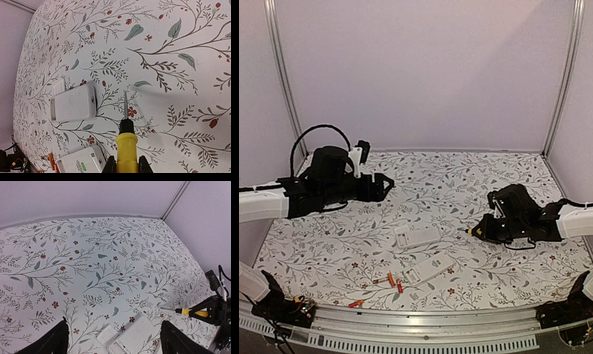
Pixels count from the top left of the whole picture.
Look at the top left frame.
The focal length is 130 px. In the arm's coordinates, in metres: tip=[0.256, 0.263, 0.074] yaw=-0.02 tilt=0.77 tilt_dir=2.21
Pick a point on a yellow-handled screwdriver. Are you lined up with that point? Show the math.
Yellow-handled screwdriver: at (126, 141)
Where the gripper would land if lowered straight down: (127, 161)
Offset right in the image ≈ -0.002 m
Offset up in the image ≈ 0.016 m
Image right, in the arm's axes = (cos(yaw), sin(yaw)) = (cos(-0.02), sin(-0.02)) = (1.000, -0.020)
Image up, in the arm's axes = (-sin(yaw), cos(yaw)) = (0.020, 1.000)
Move = offset right × image right + offset up × image up = -0.002 × (1.000, -0.020) + 0.016 × (0.020, 1.000) = (-0.002, 0.016) m
Goal = tip + move = (0.256, 0.263) + (-0.002, 0.016) = (0.254, 0.279) m
Distance to move = √((-0.002)² + 0.016²) = 0.016 m
Lined up (within 0.02 m)? 0.016 < 0.02, so yes
